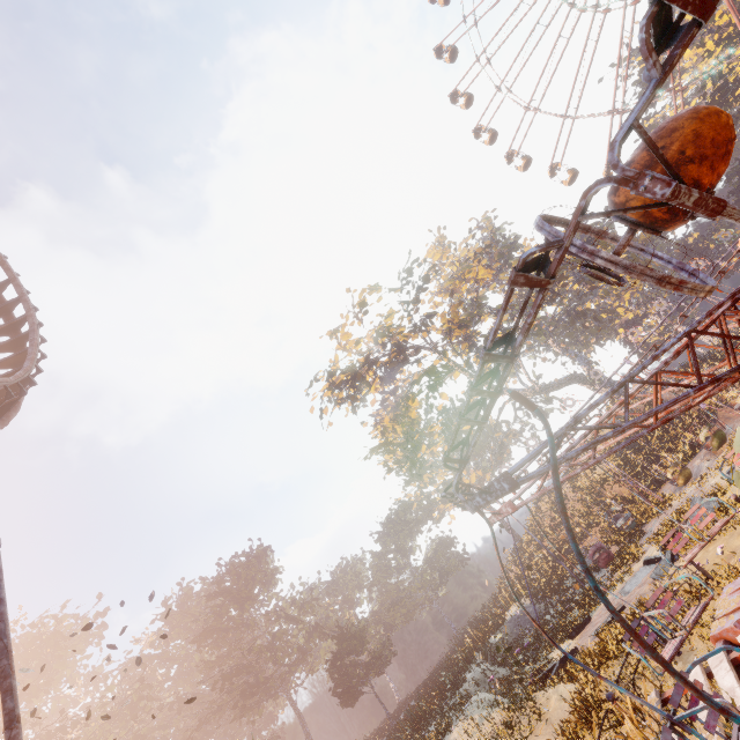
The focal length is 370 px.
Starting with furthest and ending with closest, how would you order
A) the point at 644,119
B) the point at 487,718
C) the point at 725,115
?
the point at 644,119 > the point at 487,718 > the point at 725,115

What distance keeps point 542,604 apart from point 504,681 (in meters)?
6.47

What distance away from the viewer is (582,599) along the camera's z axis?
16.9m

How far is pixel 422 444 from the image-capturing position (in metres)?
32.7

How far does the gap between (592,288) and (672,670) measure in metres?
47.3

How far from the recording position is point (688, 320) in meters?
55.3

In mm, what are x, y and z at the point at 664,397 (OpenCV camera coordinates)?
(23151, 2138, 29109)

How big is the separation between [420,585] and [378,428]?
2284 cm

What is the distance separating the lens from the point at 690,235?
5306cm

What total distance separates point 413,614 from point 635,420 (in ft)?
198

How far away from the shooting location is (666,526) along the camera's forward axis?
1509 centimetres

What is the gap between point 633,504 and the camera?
80.2 ft

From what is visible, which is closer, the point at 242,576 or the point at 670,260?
the point at 670,260

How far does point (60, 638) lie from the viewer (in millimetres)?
46062

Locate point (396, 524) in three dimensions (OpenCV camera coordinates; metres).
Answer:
(3.97, 23.58, 56.53)

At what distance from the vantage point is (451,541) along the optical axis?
55000 millimetres

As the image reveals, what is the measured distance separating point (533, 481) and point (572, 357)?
3979 centimetres

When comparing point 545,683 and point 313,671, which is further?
point 313,671

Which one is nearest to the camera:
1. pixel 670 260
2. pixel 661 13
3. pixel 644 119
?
pixel 661 13

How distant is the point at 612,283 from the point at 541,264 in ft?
2.12

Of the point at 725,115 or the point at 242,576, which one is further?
the point at 242,576

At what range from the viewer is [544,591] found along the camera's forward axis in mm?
25016

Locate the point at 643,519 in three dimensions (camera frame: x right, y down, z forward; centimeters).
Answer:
(1525, 835, 2064)
